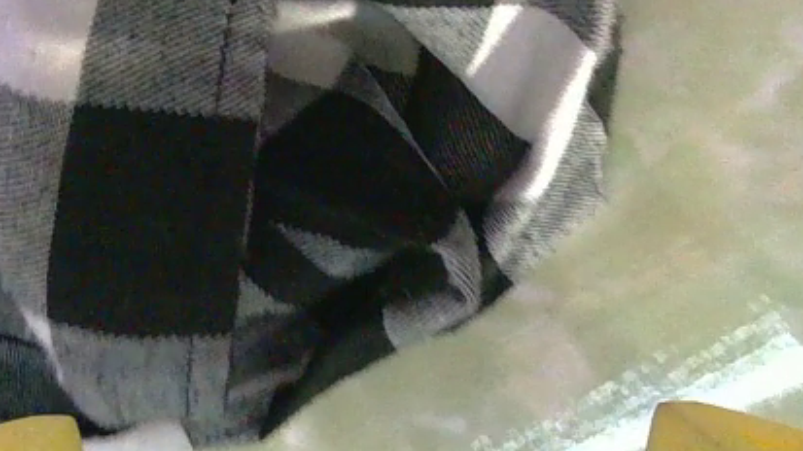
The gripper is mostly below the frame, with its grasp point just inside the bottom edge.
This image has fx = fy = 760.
(1) Side offset from my fingertips to the shirt located at (x=152, y=69)?
Solution: left by 3.1cm
(2) which way in the cam pic up or down so the jaws face the shirt located at (x=152, y=69)
Solution: up
(3) What's the approach distance from the fingertips to the shirt located at (x=152, y=69)?
Solution: 3.8cm
